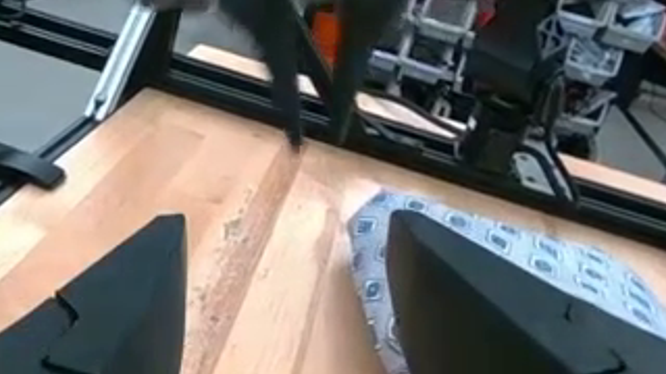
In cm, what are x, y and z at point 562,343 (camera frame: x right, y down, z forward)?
(2.1, 1.5, 7.0)

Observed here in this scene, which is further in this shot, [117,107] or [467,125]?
[467,125]

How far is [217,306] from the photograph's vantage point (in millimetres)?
430

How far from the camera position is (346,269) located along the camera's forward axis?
1.683 ft

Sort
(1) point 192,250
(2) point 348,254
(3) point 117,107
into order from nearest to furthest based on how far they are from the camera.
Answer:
(1) point 192,250 < (2) point 348,254 < (3) point 117,107

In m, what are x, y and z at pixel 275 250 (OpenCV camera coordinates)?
(-0.045, 0.046, 0.505)

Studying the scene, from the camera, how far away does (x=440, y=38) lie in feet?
7.424

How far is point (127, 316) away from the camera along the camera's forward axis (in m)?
0.068

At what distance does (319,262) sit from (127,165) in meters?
0.179

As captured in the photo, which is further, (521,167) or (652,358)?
(521,167)

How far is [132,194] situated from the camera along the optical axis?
0.509 metres

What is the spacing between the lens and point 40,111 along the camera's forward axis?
234.3 cm

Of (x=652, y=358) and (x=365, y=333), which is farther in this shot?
(x=365, y=333)

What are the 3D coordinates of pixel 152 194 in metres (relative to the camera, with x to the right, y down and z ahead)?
(-0.143, 0.006, 0.518)

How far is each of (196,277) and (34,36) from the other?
1.342ft

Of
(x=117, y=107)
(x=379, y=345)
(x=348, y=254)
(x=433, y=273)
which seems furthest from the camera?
(x=117, y=107)

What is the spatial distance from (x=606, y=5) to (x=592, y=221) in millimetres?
1627

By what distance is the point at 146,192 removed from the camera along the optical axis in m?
0.518

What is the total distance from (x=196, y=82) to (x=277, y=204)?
0.212 metres

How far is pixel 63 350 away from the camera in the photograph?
61 mm

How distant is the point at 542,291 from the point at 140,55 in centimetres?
63.1

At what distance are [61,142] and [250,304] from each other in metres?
0.233

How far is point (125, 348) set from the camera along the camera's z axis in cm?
6.5
